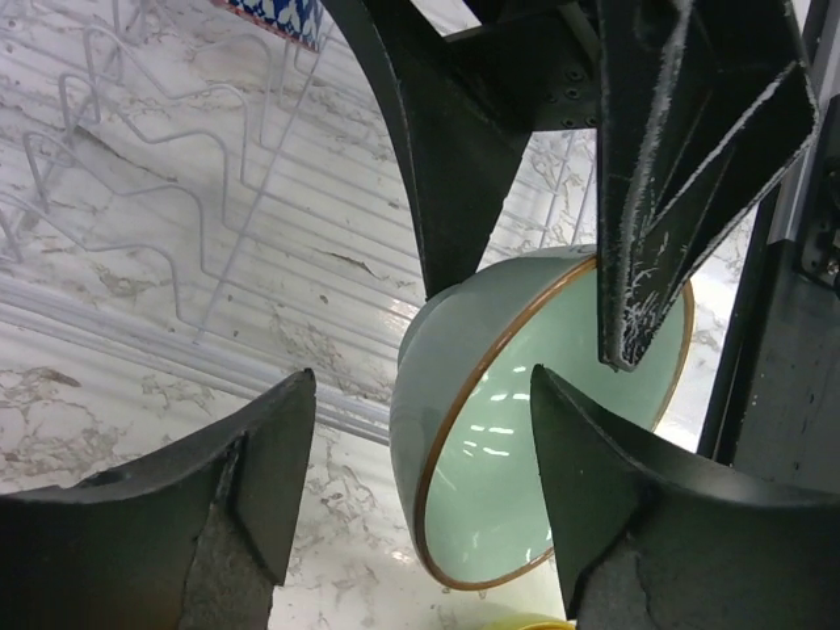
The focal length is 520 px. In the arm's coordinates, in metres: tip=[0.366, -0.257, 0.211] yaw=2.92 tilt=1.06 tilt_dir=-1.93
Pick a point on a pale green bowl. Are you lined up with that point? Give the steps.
Pale green bowl: at (523, 314)
Spot straight below the gripper: (421, 381)
Offset right in the picture ≈ 0.016 m
Offset up in the picture ≈ 0.014 m
Picture right, in the arm's axes = (cos(yaw), sin(yaw)) = (cos(2.92), sin(2.92)) = (-0.976, 0.220)
Picture up, in the arm's axes = (-sin(yaw), cos(yaw)) = (-0.220, -0.976)
Move = offset right × picture right + offset up × picture up = 0.016 × (-0.976, 0.220) + 0.014 × (-0.220, -0.976) = (-0.019, -0.010) m
Goal = tip + move = (0.366, -0.257) + (-0.019, -0.010) = (0.347, -0.267) m
Distance to move = √((-0.019)² + (-0.010)²) = 0.021 m
Lined up (within 0.02 m)? 0.021 ≥ 0.02, so no
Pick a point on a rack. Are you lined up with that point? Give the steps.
Rack: at (205, 217)
Spot straight below the gripper: (421, 381)
Offset right in the picture ≈ -0.099 m
Offset up in the picture ≈ 0.112 m
Picture right, in the arm's axes = (cos(yaw), sin(yaw)) = (cos(2.92), sin(2.92)) = (-0.976, 0.220)
Picture up, in the arm's axes = (-sin(yaw), cos(yaw)) = (-0.220, -0.976)
Move = offset right × picture right + offset up × picture up = -0.099 × (-0.976, 0.220) + 0.112 × (-0.220, -0.976) = (0.072, -0.131) m
Goal = tip + move = (0.366, -0.257) + (0.072, -0.131) = (0.438, -0.388) m
Distance to move = √(0.072² + (-0.131)²) = 0.149 m
Lined up (within 0.02 m)? 0.149 ≥ 0.02, so no
